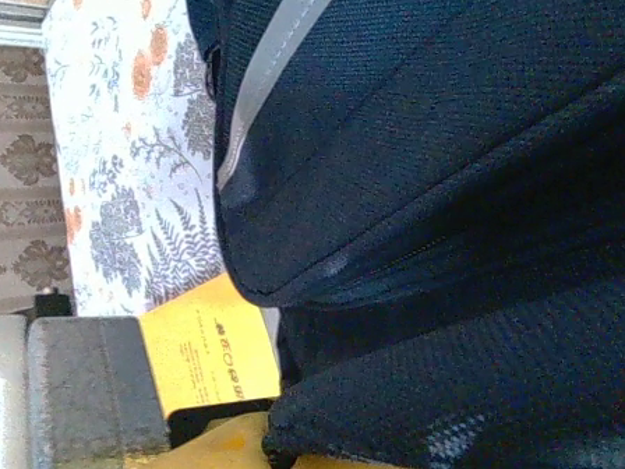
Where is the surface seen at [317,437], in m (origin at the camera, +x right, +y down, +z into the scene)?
(0.001, 0.030, 0.082)

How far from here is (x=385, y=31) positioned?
123 mm

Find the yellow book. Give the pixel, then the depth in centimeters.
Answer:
(212, 353), 35.6 centimeters

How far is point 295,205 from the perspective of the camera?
0.154 m

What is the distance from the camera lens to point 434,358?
0.078m

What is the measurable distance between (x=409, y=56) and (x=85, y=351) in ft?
0.303

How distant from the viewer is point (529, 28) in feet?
0.327

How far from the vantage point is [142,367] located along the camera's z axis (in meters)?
0.109

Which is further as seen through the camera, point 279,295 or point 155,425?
point 279,295

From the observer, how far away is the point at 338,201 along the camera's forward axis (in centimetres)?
13.8

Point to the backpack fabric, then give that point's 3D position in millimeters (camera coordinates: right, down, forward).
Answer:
[449, 402], at (18, 22, 72)

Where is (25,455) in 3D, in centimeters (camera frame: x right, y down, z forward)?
(-5.1, 4.0, 9.3)

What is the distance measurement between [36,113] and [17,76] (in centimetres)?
5.4

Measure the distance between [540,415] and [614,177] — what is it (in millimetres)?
53

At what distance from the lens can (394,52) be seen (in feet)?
0.402

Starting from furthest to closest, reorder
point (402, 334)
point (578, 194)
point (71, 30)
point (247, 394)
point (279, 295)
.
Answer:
point (71, 30) → point (247, 394) → point (279, 295) → point (402, 334) → point (578, 194)

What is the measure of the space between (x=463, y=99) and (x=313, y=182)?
49 millimetres

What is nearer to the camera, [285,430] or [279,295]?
[285,430]

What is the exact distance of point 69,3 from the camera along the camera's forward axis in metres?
0.561
